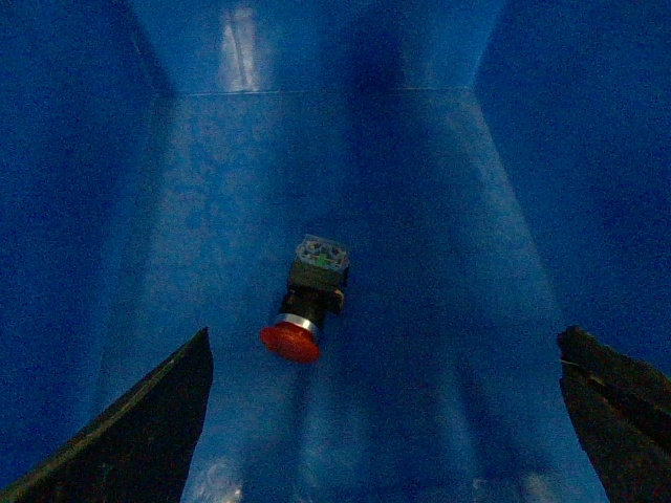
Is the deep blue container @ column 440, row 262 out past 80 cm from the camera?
no
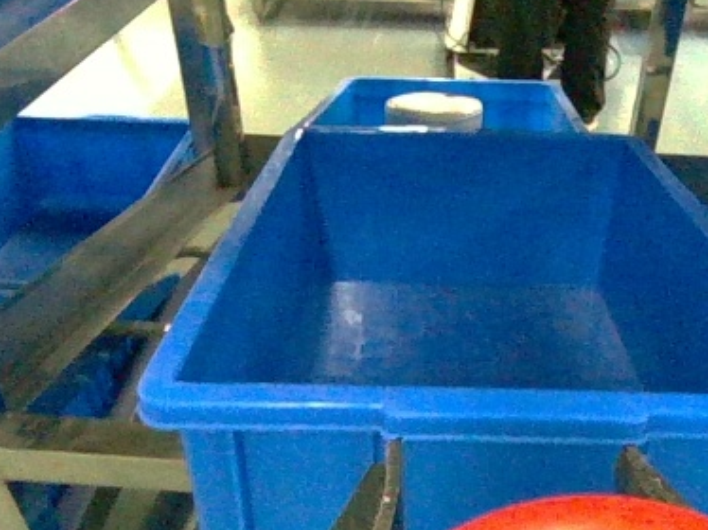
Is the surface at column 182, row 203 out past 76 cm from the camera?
yes
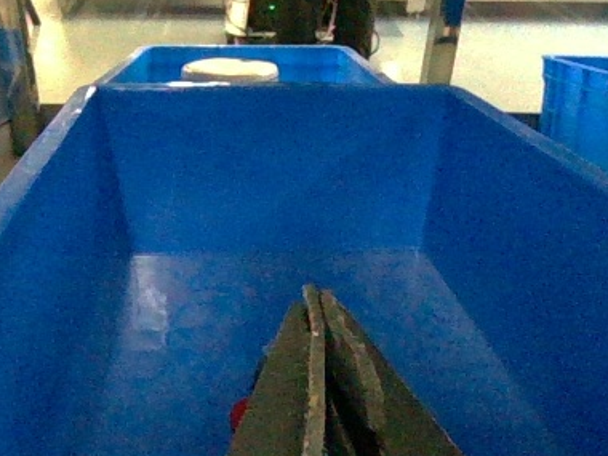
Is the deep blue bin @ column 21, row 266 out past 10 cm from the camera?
yes
